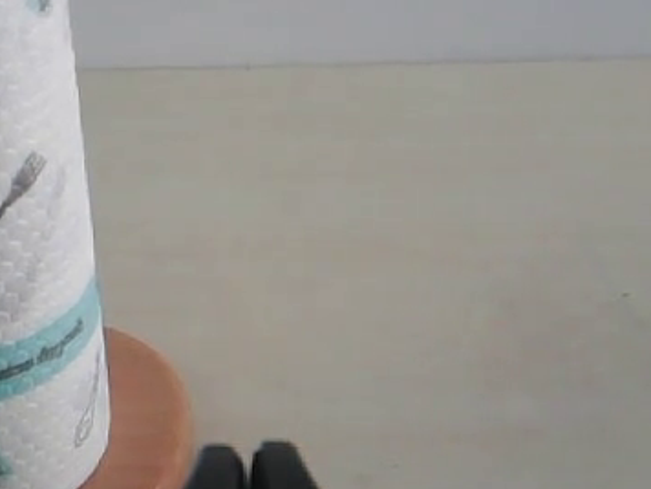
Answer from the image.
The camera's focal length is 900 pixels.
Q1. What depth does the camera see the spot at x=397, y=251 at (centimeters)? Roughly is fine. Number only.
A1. 46

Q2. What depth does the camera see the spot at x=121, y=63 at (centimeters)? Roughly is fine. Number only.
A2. 66

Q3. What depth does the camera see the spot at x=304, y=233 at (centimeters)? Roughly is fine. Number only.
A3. 48

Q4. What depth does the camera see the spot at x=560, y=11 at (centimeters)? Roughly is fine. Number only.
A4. 66

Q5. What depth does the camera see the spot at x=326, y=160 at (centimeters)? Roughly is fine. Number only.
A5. 55

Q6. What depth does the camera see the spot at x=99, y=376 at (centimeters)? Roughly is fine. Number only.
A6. 28

